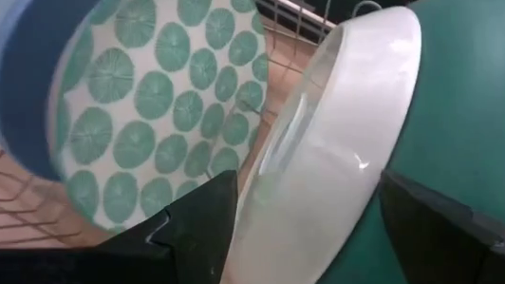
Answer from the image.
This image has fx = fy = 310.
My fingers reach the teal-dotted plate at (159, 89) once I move 4.0 in left, 0.3 in up and 4.5 in forward.
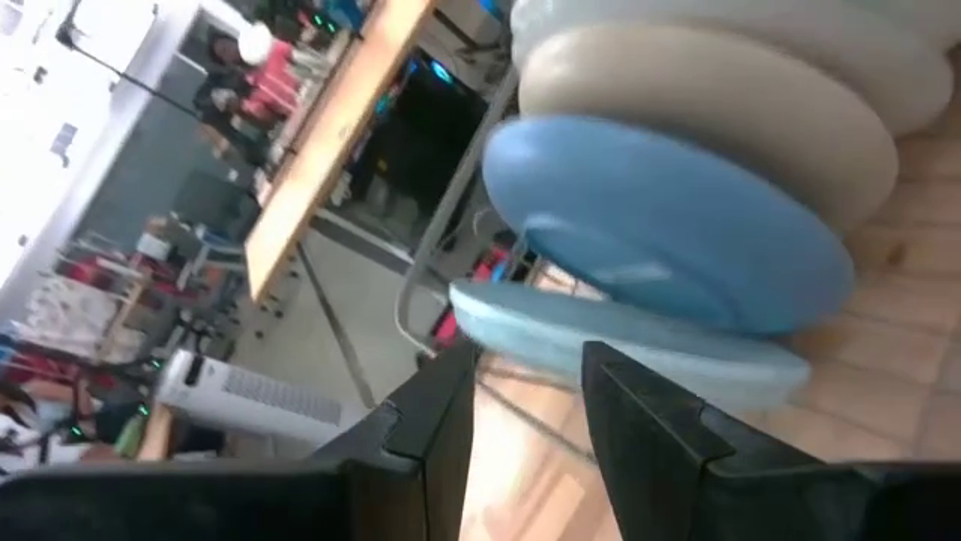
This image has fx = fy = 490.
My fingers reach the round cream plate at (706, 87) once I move 3.1 in right, 2.4 in up and 4.5 in forward.
